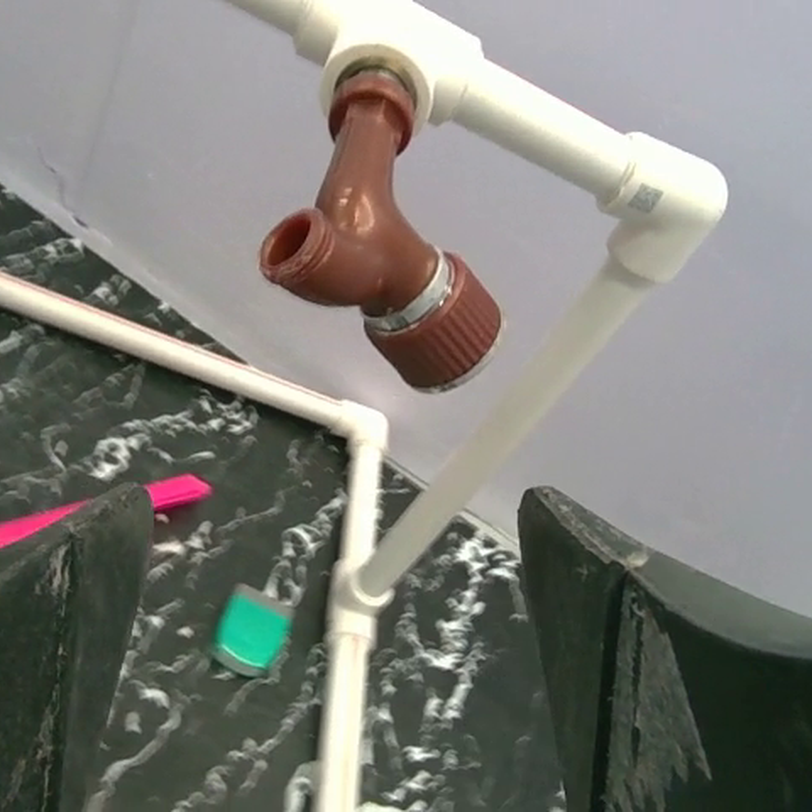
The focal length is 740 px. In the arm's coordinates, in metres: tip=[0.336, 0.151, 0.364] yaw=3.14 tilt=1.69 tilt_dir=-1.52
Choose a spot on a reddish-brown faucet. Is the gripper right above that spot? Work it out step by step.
Reddish-brown faucet: pixel (347, 254)
Going straight down, the gripper lands: below the image
Offset right in the image ≈ -0.007 m
Offset up in the image ≈ 0.058 m
Image right, in the arm's axes = (cos(yaw), sin(yaw)) = (cos(3.14), sin(3.14)) = (-1.000, 0.002)
Image up, in the arm's axes = (-sin(yaw), cos(yaw)) = (-0.002, -1.000)
Move = offset right · image right + offset up · image up = -0.007 · (-1.000, 0.002) + 0.058 · (-0.002, -1.000) = (0.007, -0.058) m
Target = tip + move = (0.336, 0.151) + (0.007, -0.058) = (0.343, 0.093) m
Distance to move = √(0.007² + (-0.058)²) = 0.058 m
Lined up (within 0.02 m)? 0.058 ≥ 0.02, so no
